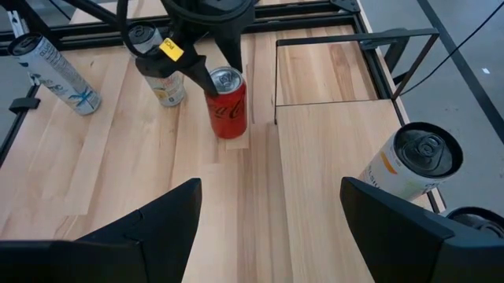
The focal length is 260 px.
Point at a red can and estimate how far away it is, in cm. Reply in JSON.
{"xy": [226, 104], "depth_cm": 38.2}
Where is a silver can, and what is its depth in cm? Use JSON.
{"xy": [146, 38], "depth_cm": 39.1}
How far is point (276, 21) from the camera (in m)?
0.60
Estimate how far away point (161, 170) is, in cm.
45.0
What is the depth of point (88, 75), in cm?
57.7
